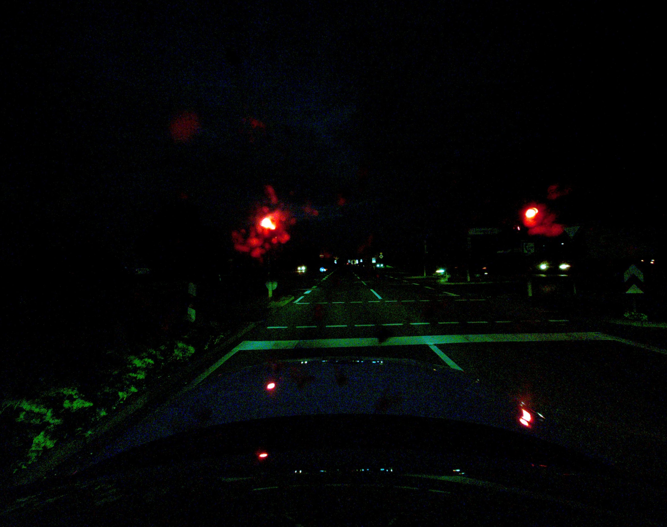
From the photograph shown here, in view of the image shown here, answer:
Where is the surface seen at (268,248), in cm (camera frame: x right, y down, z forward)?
(-304, -55, 1080)

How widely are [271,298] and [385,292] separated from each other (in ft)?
18.6

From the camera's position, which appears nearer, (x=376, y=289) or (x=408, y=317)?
(x=408, y=317)

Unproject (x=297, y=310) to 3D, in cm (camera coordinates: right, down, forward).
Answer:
(-134, 159, 823)

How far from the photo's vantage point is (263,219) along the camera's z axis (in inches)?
418

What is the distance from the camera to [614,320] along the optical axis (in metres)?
5.99

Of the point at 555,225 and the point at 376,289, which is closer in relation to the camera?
the point at 555,225

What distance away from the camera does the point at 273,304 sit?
30.7 feet

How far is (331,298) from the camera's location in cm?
1100

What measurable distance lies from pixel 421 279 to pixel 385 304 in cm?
1394

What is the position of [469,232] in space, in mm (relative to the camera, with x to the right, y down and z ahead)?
(9232, -2038, 17587)

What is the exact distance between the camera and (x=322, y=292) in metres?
13.5

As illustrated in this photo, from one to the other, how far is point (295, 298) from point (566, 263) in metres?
25.2

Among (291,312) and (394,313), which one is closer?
(394,313)

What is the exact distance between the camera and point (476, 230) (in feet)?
57.6

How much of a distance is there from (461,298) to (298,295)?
734 cm

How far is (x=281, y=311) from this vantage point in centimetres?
823

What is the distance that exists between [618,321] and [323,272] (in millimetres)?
32666

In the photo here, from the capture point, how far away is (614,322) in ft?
19.6

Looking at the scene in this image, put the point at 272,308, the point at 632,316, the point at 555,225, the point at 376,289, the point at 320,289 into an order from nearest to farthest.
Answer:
the point at 632,316
the point at 272,308
the point at 555,225
the point at 376,289
the point at 320,289

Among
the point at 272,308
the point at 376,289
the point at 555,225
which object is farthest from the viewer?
the point at 376,289

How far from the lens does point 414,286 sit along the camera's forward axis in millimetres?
16370

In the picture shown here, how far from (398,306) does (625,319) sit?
5421mm
